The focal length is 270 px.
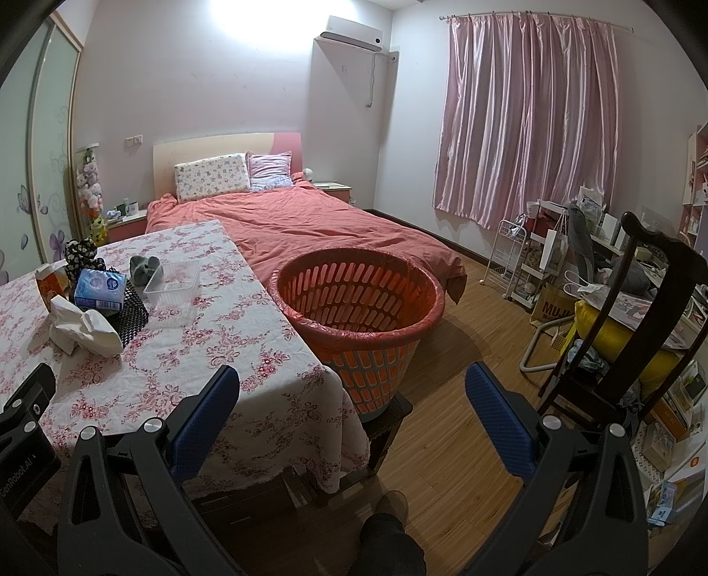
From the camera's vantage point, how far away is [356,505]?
0.661 m

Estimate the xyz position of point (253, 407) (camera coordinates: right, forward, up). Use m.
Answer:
(-0.088, 0.211, -0.103)

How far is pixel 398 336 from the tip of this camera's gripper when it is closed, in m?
0.197

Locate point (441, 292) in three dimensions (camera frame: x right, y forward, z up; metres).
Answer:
(0.133, 0.410, -0.005)

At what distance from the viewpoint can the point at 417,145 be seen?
2.707 meters

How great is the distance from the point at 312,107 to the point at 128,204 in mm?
2049

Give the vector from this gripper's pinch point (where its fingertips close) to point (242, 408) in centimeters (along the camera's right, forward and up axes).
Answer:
(-9.7, 7.4, -6.5)

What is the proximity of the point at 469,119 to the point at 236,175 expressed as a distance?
2188mm

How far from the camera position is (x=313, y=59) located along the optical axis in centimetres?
210.4

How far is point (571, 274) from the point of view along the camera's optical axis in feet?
4.706

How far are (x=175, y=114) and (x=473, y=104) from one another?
105.92 inches

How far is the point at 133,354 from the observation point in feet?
0.723

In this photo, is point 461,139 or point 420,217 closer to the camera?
point 461,139

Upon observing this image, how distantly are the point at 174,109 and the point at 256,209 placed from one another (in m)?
1.389

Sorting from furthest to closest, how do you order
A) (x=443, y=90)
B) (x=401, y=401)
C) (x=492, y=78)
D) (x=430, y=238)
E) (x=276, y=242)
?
(x=443, y=90), (x=492, y=78), (x=430, y=238), (x=276, y=242), (x=401, y=401)

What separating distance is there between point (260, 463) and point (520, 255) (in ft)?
6.820

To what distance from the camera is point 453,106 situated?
7.017ft

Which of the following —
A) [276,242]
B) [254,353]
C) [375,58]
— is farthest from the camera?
[375,58]

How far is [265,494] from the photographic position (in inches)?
18.49

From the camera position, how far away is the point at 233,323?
0.292 meters

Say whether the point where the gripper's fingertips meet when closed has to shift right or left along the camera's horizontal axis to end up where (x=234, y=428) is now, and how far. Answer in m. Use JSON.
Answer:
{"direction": "left", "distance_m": 0.108}

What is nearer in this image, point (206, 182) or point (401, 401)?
point (401, 401)

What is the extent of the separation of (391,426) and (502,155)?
7.564ft

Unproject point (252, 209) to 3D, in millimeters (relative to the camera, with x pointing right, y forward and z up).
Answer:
(-699, 1720, 539)

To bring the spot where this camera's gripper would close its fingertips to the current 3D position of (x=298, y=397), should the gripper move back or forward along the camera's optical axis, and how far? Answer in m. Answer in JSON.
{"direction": "forward", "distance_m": 0.107}

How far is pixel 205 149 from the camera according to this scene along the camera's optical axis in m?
1.940

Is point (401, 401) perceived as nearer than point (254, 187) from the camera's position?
Yes
